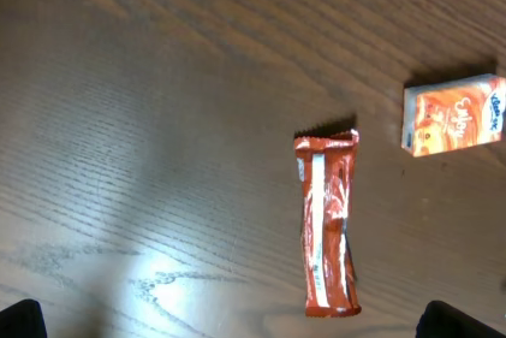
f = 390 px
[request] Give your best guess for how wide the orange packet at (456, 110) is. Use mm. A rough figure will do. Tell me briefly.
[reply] 52 millimetres wide.
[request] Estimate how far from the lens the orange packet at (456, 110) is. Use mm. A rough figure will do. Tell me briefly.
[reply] It's 296 millimetres away.
